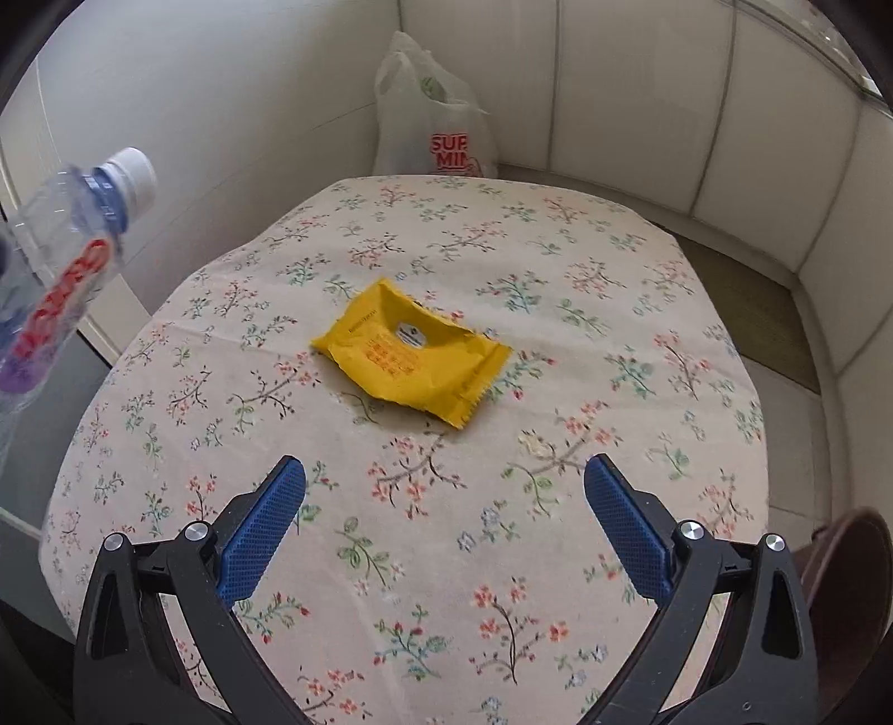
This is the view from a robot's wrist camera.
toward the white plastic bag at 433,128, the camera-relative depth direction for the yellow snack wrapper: farther
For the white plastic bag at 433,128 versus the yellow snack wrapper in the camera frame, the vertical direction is up.
